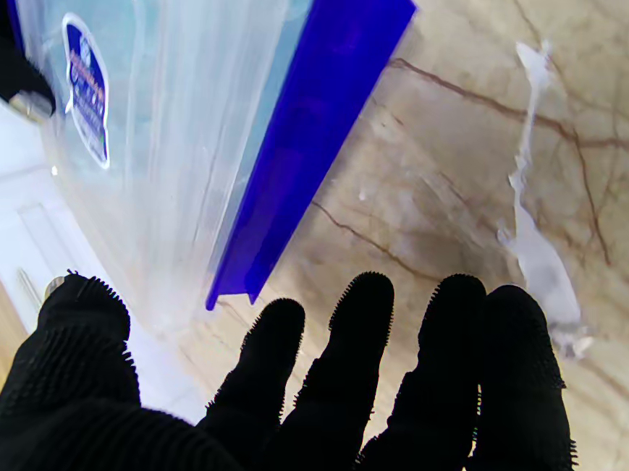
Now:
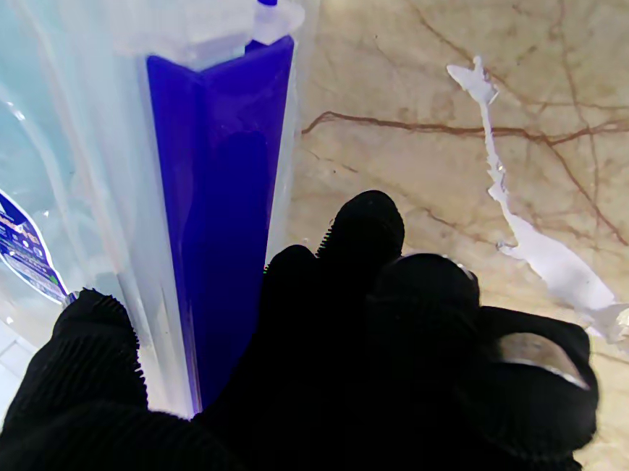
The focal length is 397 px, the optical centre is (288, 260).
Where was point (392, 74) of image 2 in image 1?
[468, 38]
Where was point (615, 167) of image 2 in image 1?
[627, 184]
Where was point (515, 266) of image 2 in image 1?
[505, 258]
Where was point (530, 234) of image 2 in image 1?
[529, 230]
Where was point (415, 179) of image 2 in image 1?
[450, 146]
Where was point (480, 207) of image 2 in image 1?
[496, 191]
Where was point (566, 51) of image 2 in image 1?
[624, 58]
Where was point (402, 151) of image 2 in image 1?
[449, 116]
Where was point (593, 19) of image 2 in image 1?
out of view
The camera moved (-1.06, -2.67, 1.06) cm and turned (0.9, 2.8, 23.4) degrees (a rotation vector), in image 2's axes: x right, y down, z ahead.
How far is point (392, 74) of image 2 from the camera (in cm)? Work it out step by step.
In image 1: (468, 38)
Lens distortion: small
Without the rotation = (468, 38) rotated by (-0.9, -2.8, -23.4) degrees = (346, 1)
Shift in y = 1 - 74 = -73 px
Pixels from centre = 1 - 260 = -259 px
Depth = (focal length · move down - pixels from centre · move ahead) / shift = (397 · (-2.67) - (-259) · 1.06) / (-73) = (-1059.99 - (-274.54)) / (-73) = -785.45 / (-73) = 10.8 cm
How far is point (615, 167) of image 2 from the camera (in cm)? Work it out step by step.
In image 1: (627, 184)
Lens distortion: small
Without the rotation = (627, 184) rotated by (-0.9, -2.8, -23.4) degrees = (540, 74)
Shift in y = 74 - 167 = -93 px
Pixels from centre = 74 - 260 = -186 px
Depth = (focal length · move down - pixels from centre · move ahead) / shift = (397 · (-2.67) - (-186) · 1.06) / (-93) = (-1059.99 - (-197.16)) / (-93) = -862.83 / (-93) = 9.3 cm
